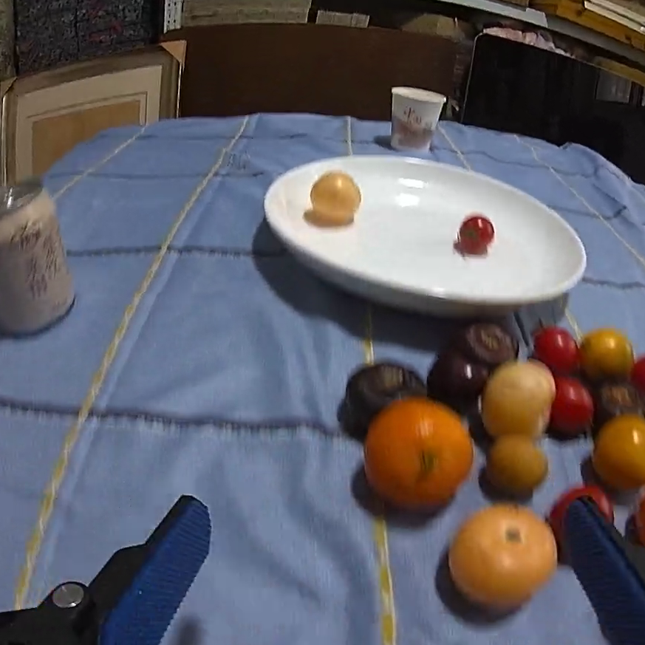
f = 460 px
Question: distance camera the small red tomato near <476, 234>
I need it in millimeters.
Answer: Approximately 339 millimeters

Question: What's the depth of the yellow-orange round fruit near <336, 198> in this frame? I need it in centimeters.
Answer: Approximately 33.9 centimeters

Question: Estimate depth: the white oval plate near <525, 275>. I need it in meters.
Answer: Approximately 0.340 meters

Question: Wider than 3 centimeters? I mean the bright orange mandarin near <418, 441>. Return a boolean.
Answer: True

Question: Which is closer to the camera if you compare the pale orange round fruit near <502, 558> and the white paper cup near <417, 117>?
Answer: The pale orange round fruit

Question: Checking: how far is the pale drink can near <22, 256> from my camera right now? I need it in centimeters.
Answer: Approximately 20.0 centimeters

